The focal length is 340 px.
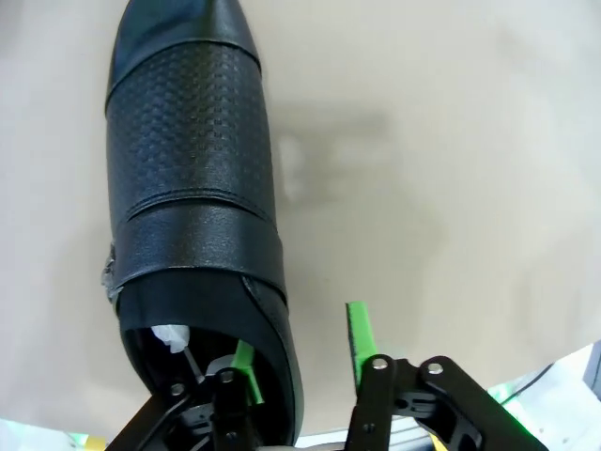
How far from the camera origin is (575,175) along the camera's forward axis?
207mm

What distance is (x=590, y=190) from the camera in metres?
0.212

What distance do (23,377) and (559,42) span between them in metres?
0.530

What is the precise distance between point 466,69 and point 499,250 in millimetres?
126

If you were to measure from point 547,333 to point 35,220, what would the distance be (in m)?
0.418

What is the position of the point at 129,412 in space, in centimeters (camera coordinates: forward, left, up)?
(22.4, 14.0, -14.8)

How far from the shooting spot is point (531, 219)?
0.696 feet

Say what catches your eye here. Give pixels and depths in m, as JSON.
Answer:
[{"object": "tan table", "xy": [451, 140], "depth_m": 0.194}]

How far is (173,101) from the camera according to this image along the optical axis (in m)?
0.121

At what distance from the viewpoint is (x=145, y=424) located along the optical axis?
0.082 m

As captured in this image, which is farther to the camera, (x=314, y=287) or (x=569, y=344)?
(x=569, y=344)

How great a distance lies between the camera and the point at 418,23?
0.174m

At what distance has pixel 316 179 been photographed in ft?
0.633

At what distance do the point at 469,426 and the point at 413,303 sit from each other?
14.8cm

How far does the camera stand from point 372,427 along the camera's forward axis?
0.246 ft

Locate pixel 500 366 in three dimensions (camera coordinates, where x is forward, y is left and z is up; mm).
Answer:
(243, -170, -117)

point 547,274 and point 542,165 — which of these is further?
point 547,274

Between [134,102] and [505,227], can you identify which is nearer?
[134,102]
